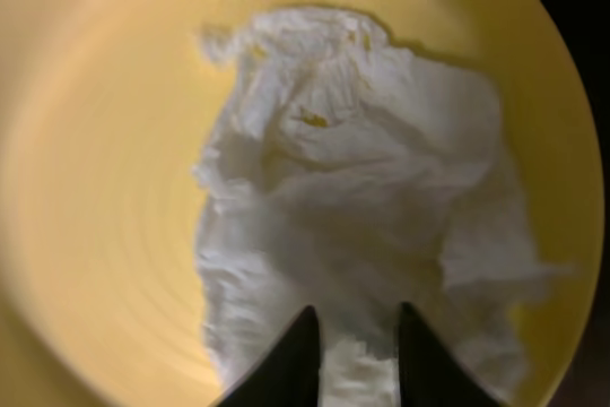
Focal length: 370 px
Vertically, in the tool's frame, how far is it from the tool tip's line to the yellow plate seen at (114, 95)?
=> 5.5 cm up
Which way must you shift to be aligned with the yellow plate: left or right?
=> Left
How much approach distance remains between the fingertips and the yellow plate?
=> Roughly 4.1 cm
